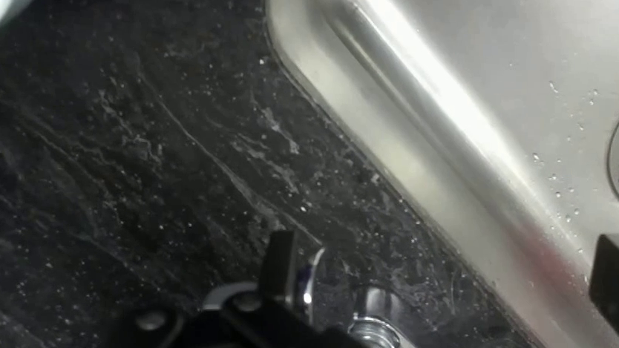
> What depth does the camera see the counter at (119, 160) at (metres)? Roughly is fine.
~0.26 metres.
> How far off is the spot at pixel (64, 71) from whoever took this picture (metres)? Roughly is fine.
~0.25 metres.
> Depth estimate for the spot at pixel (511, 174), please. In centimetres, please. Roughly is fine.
~36 centimetres.
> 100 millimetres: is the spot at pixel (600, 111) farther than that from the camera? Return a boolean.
True
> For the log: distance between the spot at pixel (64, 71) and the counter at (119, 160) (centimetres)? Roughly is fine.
~4 centimetres.
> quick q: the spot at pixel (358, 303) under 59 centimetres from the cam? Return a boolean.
True
